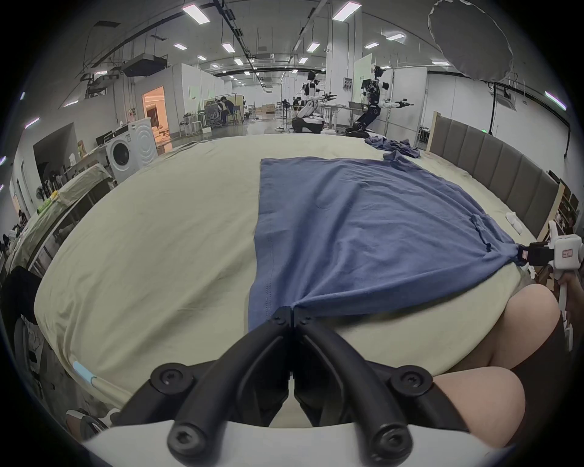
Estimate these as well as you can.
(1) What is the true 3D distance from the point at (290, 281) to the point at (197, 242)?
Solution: 13.8 centimetres
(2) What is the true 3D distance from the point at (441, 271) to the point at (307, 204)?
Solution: 21.6 centimetres
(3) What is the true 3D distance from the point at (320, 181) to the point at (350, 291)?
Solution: 26.6 centimetres
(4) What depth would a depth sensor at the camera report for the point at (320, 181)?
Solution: 34.9 centimetres
